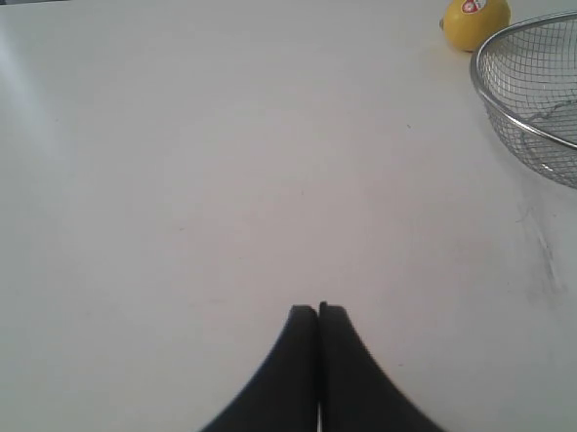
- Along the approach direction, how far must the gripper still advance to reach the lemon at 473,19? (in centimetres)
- 38.8 centimetres.
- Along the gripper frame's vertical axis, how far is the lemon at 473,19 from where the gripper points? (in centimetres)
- Up 8.2 centimetres.
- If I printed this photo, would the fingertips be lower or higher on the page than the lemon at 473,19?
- Lower.
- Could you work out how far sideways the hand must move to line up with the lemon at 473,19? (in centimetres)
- Right 15.1 centimetres.
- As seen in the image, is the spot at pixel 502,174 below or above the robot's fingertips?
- Above.
